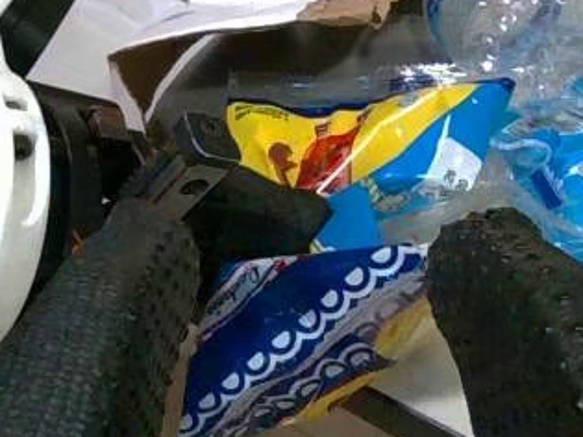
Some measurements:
[request] Hey, which is nearer the camera, the spot at pixel (319, 371) or the spot at pixel (574, 37)? Answer in JSON.
[reply] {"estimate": "spot at pixel (319, 371)"}
[request] Please give distance of the spot at pixel (319, 371) from the spot at pixel (115, 17). (in cm) Round it. Answer in JSON.
[reply] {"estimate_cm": 32}
[request] How far away from the viewer does the spot at pixel (341, 17) sit in cm? Round it. Answer in JSON.
[reply] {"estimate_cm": 24}
[request] I want to know how far the spot at pixel (332, 324) is from the camera. (in cm) Round it. Answer in JSON.
[reply] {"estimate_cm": 17}
[request] I want the depth gap: how far behind the spot at pixel (450, 256) is the spot at pixel (115, 17) in cm? Round it. Answer in JSON.
[reply] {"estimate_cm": 34}
